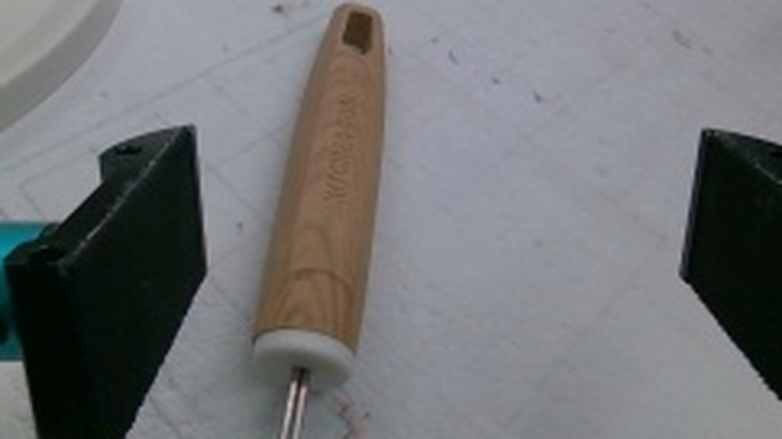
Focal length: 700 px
Tell me the distance from the viewpoint to the handle located at x=308, y=317. Measure in millimetres.
Around 137 mm.

gripper aperture needed for the handle located at x=308, y=317? Measure in millimetres.
Maybe 22 mm.

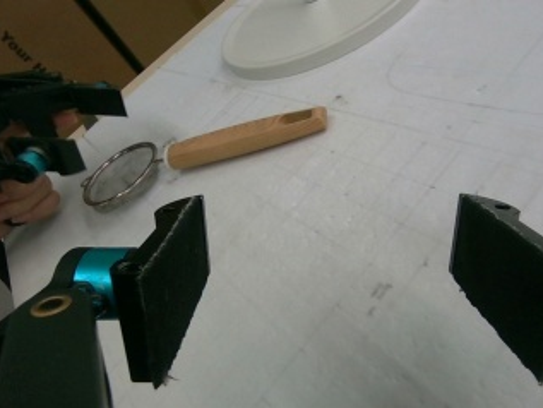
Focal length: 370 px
Tell me the distance from the viewpoint to the wooden handle located at x=237, y=141. Measure in millimetres.
Around 248 mm.

gripper aperture needed for the wooden handle located at x=237, y=141? Measure in millimetres.
Maybe 20 mm.

